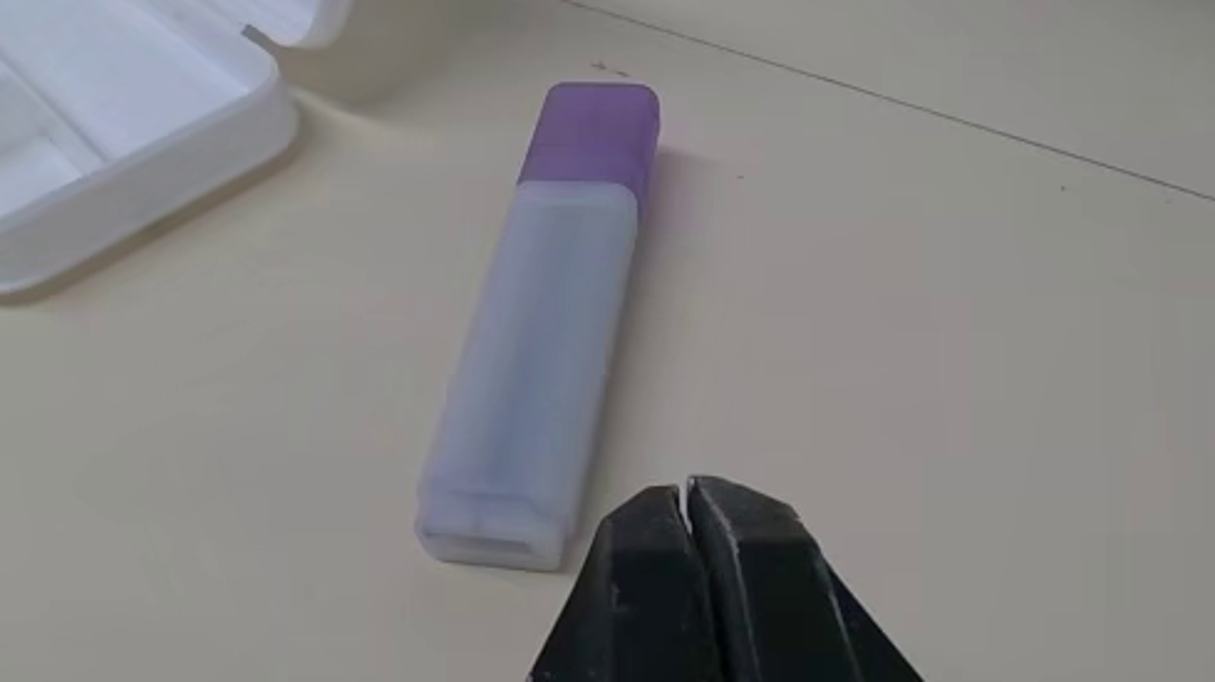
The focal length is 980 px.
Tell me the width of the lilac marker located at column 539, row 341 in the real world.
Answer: 0.026 m
